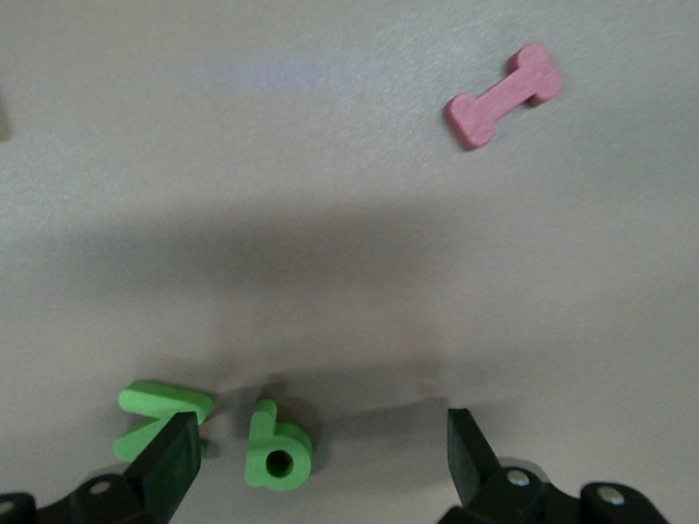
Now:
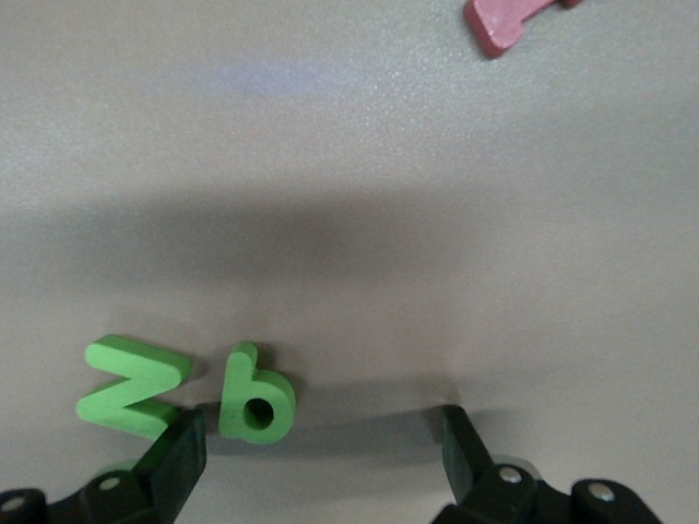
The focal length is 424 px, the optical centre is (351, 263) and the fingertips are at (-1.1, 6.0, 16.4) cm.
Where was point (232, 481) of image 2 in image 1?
[257, 521]
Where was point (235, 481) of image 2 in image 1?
[260, 522]
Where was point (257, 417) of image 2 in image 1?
[278, 466]
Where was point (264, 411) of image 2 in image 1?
[285, 460]
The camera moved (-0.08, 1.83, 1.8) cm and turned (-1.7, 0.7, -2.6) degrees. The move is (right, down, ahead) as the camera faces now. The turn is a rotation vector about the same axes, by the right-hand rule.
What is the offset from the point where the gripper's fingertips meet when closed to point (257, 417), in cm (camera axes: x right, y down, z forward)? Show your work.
Match in image 1: (278, 466)
Lens distortion: small
Without the rotation = (278, 466) rotated by (1.7, -0.7, 2.6) degrees = (265, 448)
Shift in y = 448 - 417 = 31 px
Pixels from centre = 448 - 263 = 185 px
Depth = (focal length * move down - pixels from centre * move ahead) / shift = (424 * 1.83 - 185 * 1.8) / 31 = (775.92 - 333) / 31 = 442.92 / 31 = 14.3 cm
Right of the camera = (x - centre x) * depth / focal length = (257 - 351) * 14.3 / 424 = -3.2 cm
Down from the camera = (y - centre y) * depth / focal length = (417 - 263) * 14.3 / 424 = 5.2 cm
Offset = (right, down, depth) - fingertips = (-3.2, 5.2, 14.3) - (-1.1, 6.0, 16.4) = (-2.1, -0.8, -2.1) cm
Would closing now pinch that exact spot? maybe
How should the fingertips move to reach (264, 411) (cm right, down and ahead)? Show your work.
Match in image 1: (285, 460)
Lens distortion: small
Without the rotation = (285, 460) rotated by (1.7, -0.7, 2.6) degrees = (272, 442)
Shift in y = 442 - 411 = 31 px
Pixels from centre = 442 - 263 = 179 px
Depth = (focal length * move down - pixels from centre * move ahead) / shift = (424 * 1.83 - 179 * 1.8) / 31 = (775.92 - 322.2) / 31 = 453.72 / 31 = 14.6 cm
Right of the camera = (x - centre x) * depth / focal length = (264 - 351) * 14.6 / 424 = -3.0 cm
Down from the camera = (y - centre y) * depth / focal length = (411 - 263) * 14.6 / 424 = 5.1 cm
Offset = (right, down, depth) - fingertips = (-3.0, 5.1, 14.6) - (-1.1, 6.0, 16.4) = (-1.9, -0.9, -1.8) cm
Would closing now pinch that exact spot? maybe
